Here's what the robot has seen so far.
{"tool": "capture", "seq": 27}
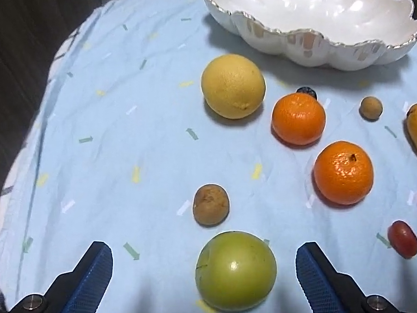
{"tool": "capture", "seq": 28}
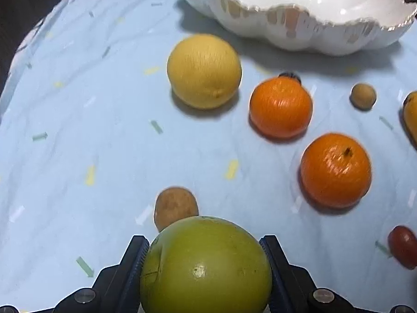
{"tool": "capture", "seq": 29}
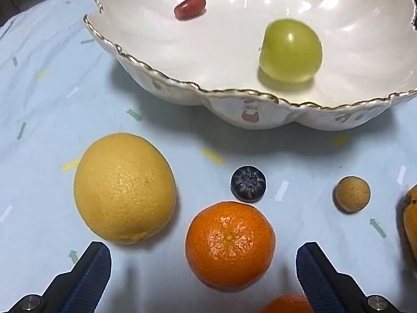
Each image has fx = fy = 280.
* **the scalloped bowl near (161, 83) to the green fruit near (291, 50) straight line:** 89 mm
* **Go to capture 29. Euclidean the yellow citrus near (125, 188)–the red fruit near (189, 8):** 195 mm
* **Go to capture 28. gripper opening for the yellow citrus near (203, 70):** 52 mm
